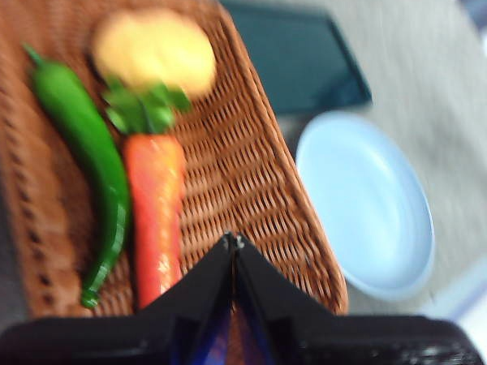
Operator: Do we move right or left to line up with the potato at (156, 50)?
Robot: Hmm, left.
Operator: The pepper at (90, 162) - right of the hand or not? Write 1 for yes and 0 for no.
Robot: 0
Operator: Determine the axial distance between the fingertips and the pepper at (90, 162).
Robot: Approximately 0.113 m.
Operator: The potato at (156, 50) is how far from the camera?
Robot: Approximately 0.263 m.
Operator: To aim at the potato at (156, 50), must I shift up or down in what my camera sees?
Robot: Camera frame says up.
